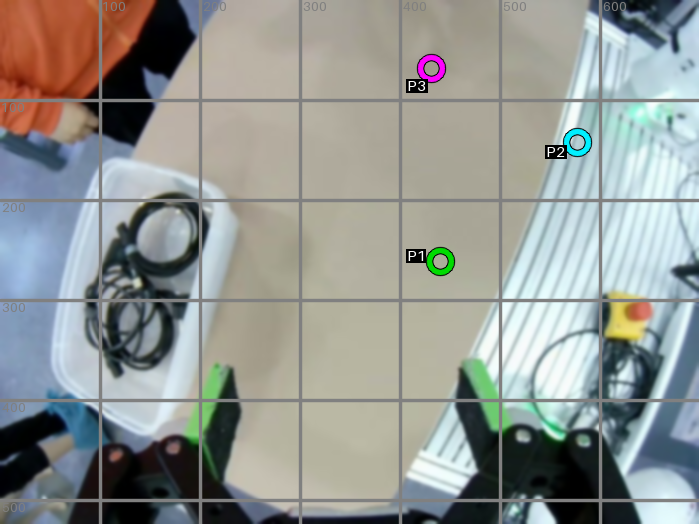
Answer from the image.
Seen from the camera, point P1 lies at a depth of 517 millimeters.
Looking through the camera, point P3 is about 525 millimeters away.
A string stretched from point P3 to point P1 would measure 287 millimeters.
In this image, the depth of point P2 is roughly 639 millimeters.
